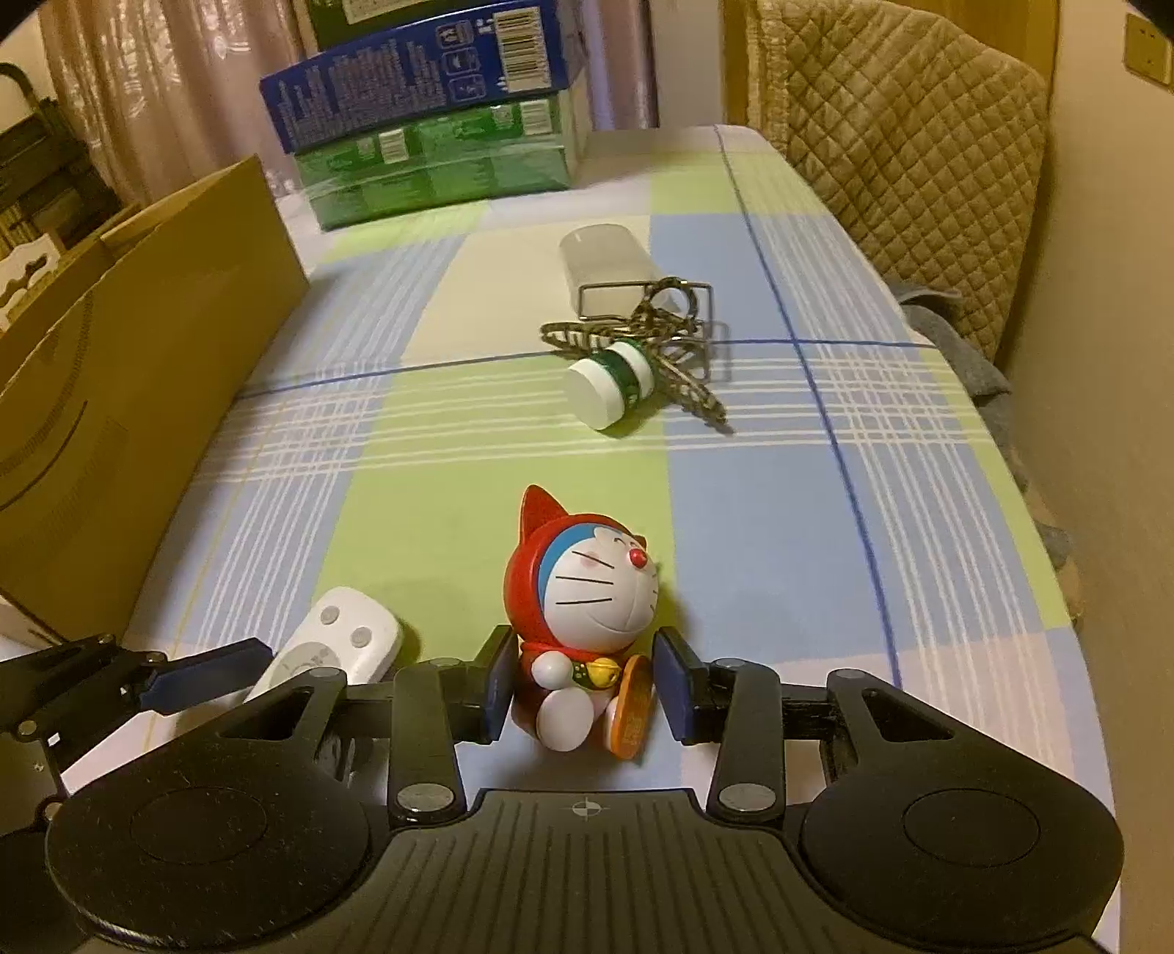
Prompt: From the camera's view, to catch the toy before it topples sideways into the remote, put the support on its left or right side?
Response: Left

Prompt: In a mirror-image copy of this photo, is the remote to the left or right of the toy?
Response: Right

